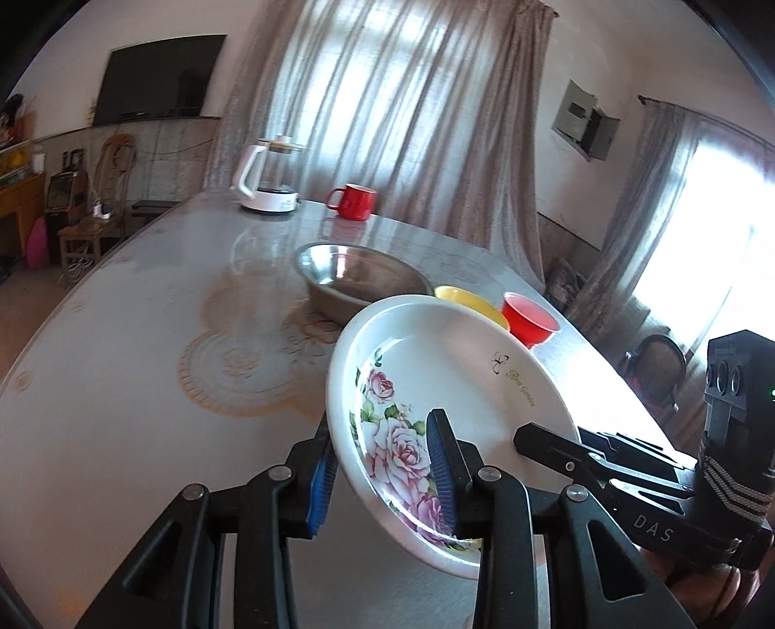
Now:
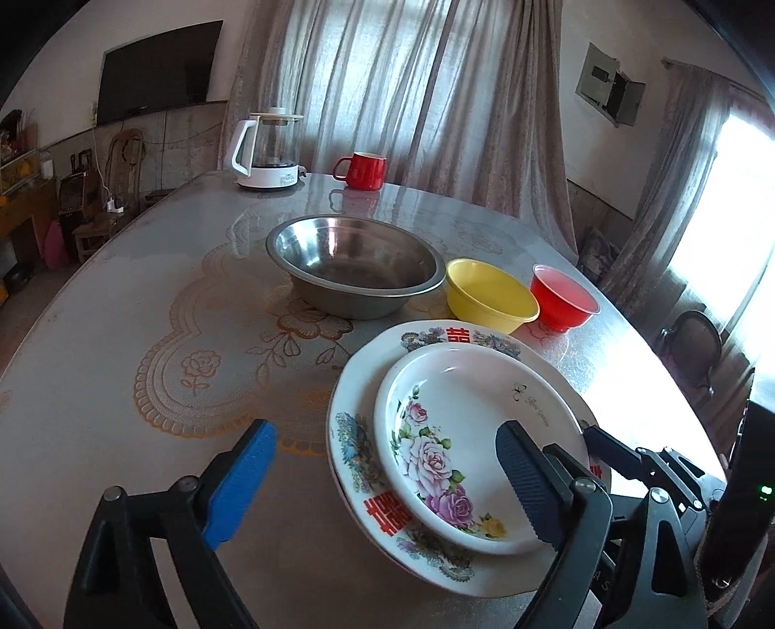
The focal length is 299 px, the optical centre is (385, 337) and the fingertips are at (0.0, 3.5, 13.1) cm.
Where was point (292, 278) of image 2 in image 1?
[313, 293]
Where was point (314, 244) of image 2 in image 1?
[327, 266]
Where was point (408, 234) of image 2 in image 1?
[406, 265]
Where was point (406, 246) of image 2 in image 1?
[403, 275]
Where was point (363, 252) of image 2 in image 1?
[366, 277]
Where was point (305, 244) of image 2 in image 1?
[321, 266]
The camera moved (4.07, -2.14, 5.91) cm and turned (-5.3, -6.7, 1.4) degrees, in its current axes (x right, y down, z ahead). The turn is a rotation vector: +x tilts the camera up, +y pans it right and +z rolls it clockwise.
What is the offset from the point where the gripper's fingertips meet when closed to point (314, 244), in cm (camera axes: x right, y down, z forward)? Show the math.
Match in image 1: (327, 266)
Lens distortion: small
With the camera's turn undone = (327, 266) rotated by (5.3, 6.7, -1.4) degrees = (360, 238)
Parallax in x = 360 - 314 = 46 px
Pixels from centre = 360 - 385 = -25 px
Depth = (focal length * move right - pixels from centre * move ahead) / parallax = (299 * 4.07 - (-25) * 5.91) / 46 = (1216.93 - (-147.75)) / 46 = 1364.68 / 46 = 29.7 cm
Right of the camera: about -7.5 cm
Down from the camera: about -9.9 cm
From the fingertips = (right, down, depth) - fingertips = (-7.5, -9.9, 29.7) - (0.0, 3.5, 13.1) = (-7.5, -13.4, 16.6) cm
Is that point where the fingertips would close? no
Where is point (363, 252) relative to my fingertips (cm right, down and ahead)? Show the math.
Match in image 1: (366, 277)
Lens distortion: small
With the camera's turn undone = (366, 277) rotated by (5.3, 6.7, -1.4) degrees = (399, 248)
Parallax in x = 399 - 363 = 36 px
Pixels from centre = 399 - 385 = 14 px
Depth = (focal length * move right - pixels from centre * move ahead) / parallax = (299 * 4.07 - 14 * 5.91) / 36 = (1216.93 - 82.74) / 36 = 1134.19 / 36 = 31.5 cm
Right of the camera: about -2.4 cm
Down from the camera: about -9.2 cm
From the fingertips = (right, down, depth) - fingertips = (-2.4, -9.2, 31.5) - (0.0, 3.5, 13.1) = (-2.4, -12.7, 18.4) cm
Is that point where the fingertips would close? no
